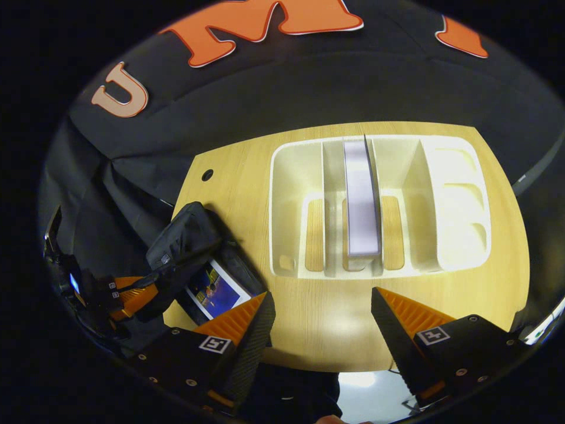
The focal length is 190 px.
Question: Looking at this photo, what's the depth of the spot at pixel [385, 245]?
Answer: 0.329 metres

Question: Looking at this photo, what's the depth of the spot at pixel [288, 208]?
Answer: 0.355 metres

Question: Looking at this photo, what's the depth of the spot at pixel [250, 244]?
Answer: 0.452 metres

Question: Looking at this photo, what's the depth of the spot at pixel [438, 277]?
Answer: 0.252 metres

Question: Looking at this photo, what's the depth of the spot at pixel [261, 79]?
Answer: 0.329 metres

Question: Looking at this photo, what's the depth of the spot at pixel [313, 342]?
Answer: 0.305 metres

